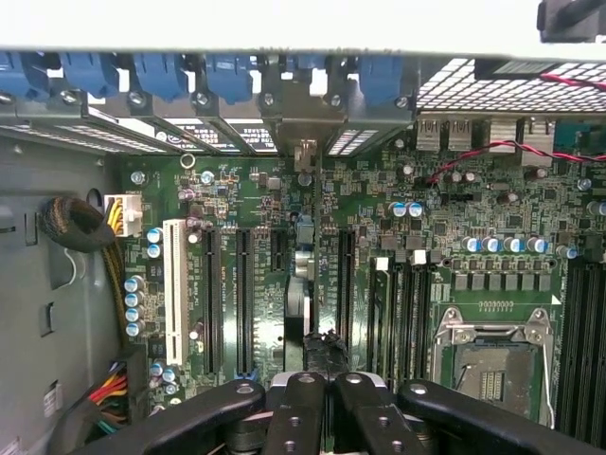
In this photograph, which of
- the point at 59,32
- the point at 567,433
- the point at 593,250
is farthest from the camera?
the point at 567,433

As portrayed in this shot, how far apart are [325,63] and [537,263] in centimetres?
19.7

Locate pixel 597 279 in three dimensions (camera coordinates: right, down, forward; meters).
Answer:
(0.182, 0.029, 0.228)

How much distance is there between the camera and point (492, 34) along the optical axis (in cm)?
7.3

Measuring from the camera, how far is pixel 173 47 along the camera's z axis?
0.240ft

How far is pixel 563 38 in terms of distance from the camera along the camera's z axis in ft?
0.243

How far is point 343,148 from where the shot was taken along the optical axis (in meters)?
0.185

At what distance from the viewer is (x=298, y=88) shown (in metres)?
0.113

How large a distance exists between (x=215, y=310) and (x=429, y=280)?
5.21 inches

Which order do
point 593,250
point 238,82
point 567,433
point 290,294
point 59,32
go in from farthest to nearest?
point 567,433
point 593,250
point 290,294
point 238,82
point 59,32

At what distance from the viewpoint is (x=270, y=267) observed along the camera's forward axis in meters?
0.227

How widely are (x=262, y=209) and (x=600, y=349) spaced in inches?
9.07

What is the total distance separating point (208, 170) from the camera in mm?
223

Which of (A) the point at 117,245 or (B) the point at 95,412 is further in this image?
(A) the point at 117,245

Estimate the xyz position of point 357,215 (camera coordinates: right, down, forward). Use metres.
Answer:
(0.033, -0.010, 0.226)

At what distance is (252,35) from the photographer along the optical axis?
72 millimetres

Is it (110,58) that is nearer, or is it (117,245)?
(110,58)

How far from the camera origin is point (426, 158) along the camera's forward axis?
0.221 meters

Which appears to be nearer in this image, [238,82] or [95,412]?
[238,82]

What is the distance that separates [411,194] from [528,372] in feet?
0.449

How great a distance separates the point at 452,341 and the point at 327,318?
0.079m

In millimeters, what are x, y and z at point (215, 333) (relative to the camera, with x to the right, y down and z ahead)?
(-54, 63, 231)

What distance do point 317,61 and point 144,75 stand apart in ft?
0.155
